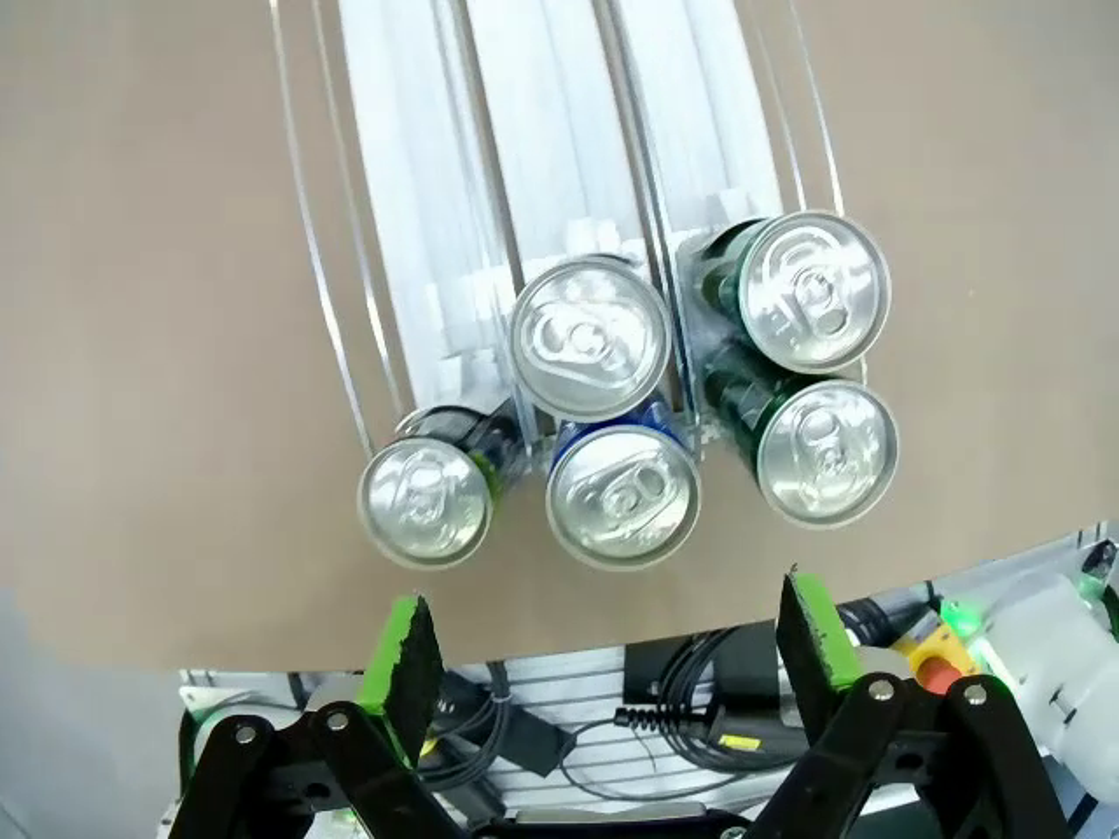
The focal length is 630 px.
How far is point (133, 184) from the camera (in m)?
0.32
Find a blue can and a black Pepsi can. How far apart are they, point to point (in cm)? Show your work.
Blue can: pixel (625, 495), depth: about 21.1 cm
Black Pepsi can: pixel (429, 500), depth: about 23.2 cm
Difference in the image plane: about 7.1 cm
Depth difference = 23.2 - 21.1 = 2.1 cm
Straight-line distance = sqrt(difference in the image plane^2 + depth difference^2) = sqrt(7.1^2 + 2.1^2) = 7.4 cm
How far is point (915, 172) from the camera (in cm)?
29.8
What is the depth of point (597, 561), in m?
0.22
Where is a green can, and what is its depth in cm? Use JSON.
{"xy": [831, 451], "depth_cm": 20.3}
